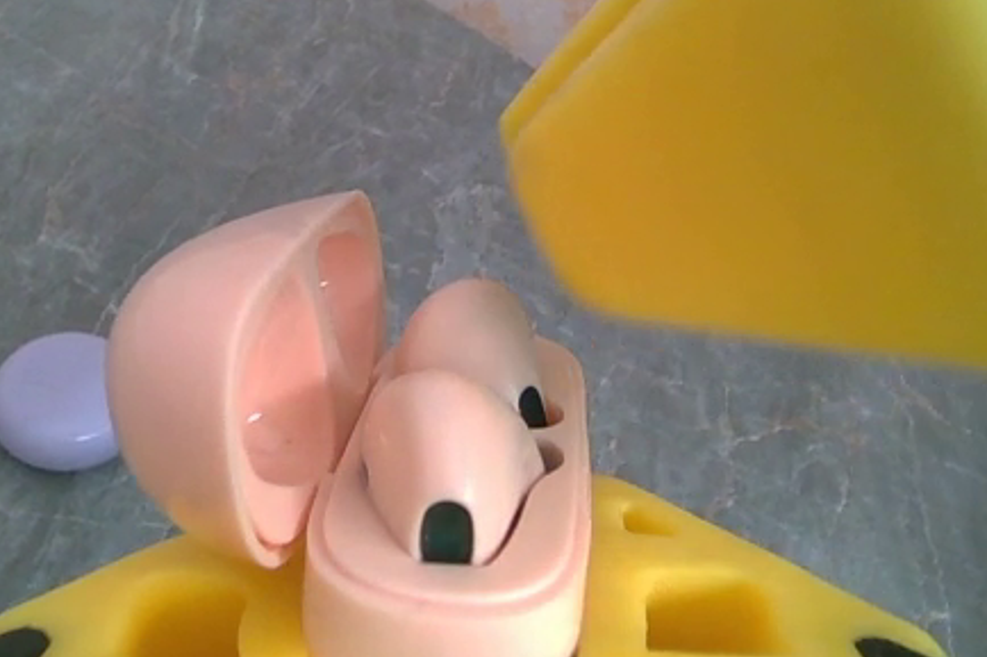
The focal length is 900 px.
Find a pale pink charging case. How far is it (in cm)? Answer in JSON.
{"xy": [246, 348], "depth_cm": 6.0}
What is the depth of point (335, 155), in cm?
46.6
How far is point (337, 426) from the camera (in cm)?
8.0
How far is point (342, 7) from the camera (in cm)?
58.9
